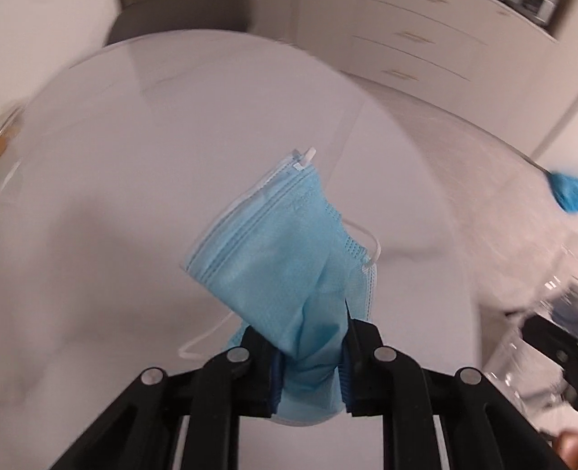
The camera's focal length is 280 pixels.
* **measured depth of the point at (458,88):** 138.2 cm.
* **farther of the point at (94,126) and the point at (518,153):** The point at (518,153).
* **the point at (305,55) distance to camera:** 45.8 cm.
